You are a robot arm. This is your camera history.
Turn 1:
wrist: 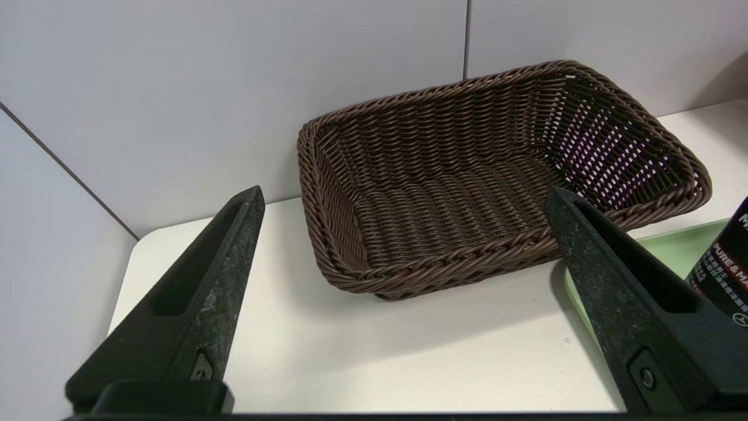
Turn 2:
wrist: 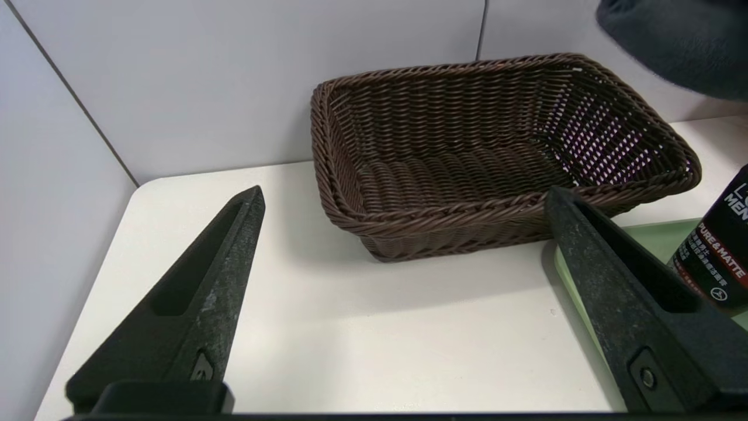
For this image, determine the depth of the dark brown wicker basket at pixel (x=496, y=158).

Depth: 43.2 centimeters.

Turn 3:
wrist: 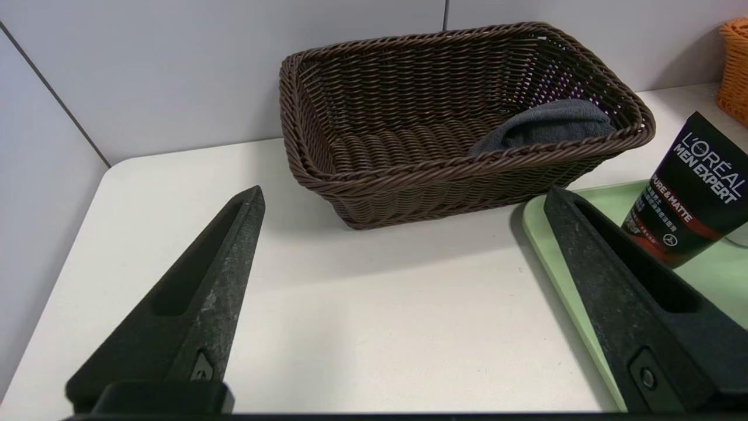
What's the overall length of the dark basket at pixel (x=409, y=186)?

29.8 centimeters or so.

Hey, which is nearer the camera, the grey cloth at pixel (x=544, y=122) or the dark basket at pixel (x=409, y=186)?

The closer one is the dark basket.

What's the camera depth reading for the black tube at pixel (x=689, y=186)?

The black tube at pixel (x=689, y=186) sits about 25.3 centimeters away.

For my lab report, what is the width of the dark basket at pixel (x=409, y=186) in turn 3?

It measures about 19.2 centimeters.

